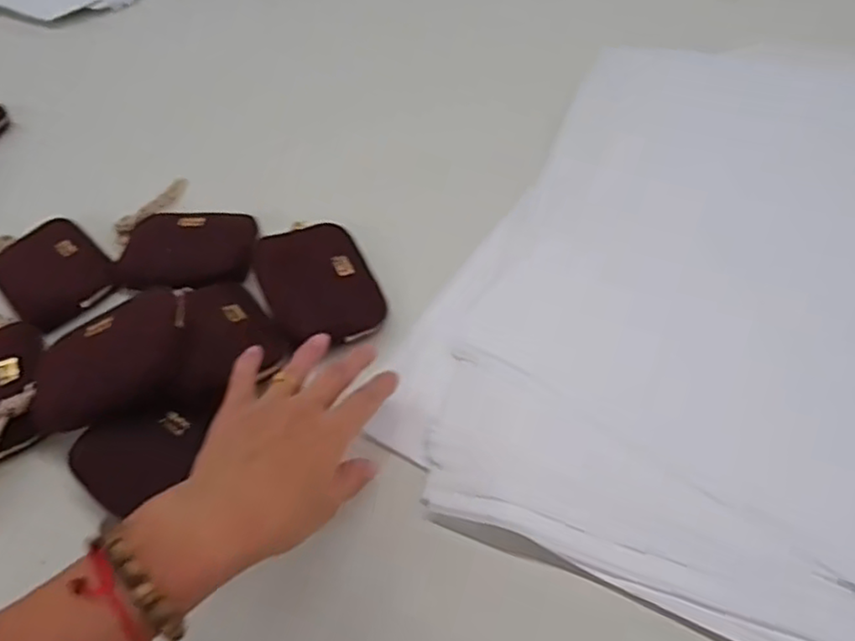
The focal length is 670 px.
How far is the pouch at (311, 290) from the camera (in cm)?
51.6
